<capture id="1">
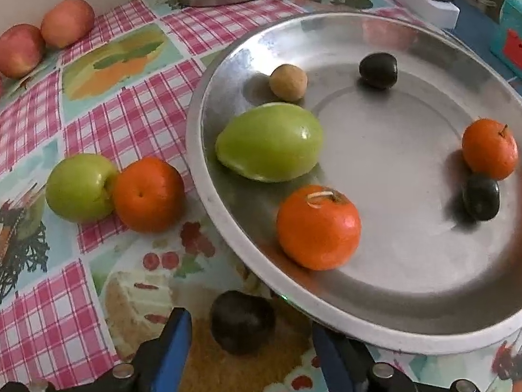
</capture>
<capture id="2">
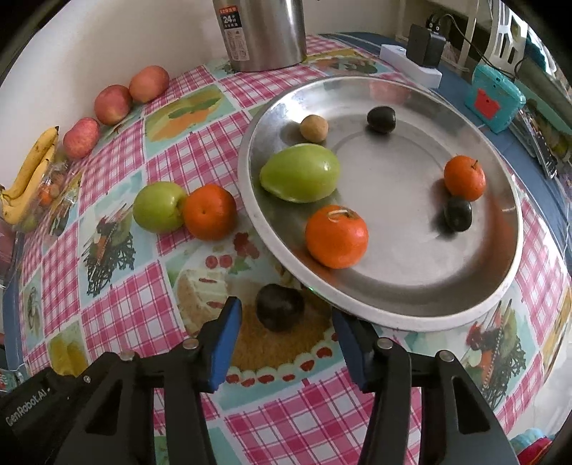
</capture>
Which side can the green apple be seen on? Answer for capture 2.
Left
